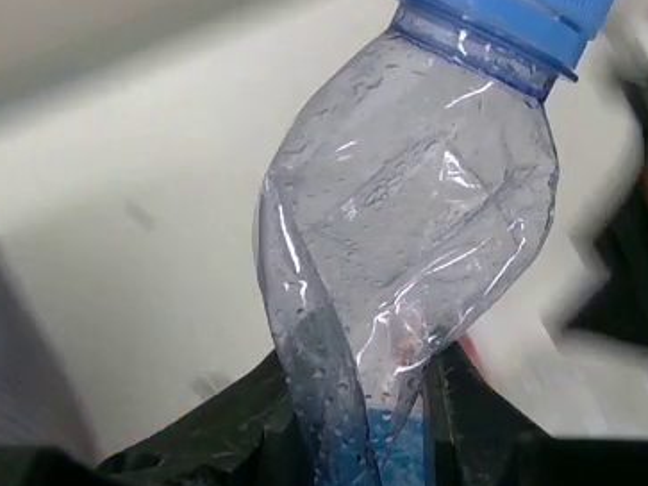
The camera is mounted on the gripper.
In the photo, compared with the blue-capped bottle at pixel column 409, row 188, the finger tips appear lower.
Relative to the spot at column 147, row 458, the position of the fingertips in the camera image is higher.
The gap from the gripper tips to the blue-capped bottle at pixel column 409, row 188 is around 47 millimeters.
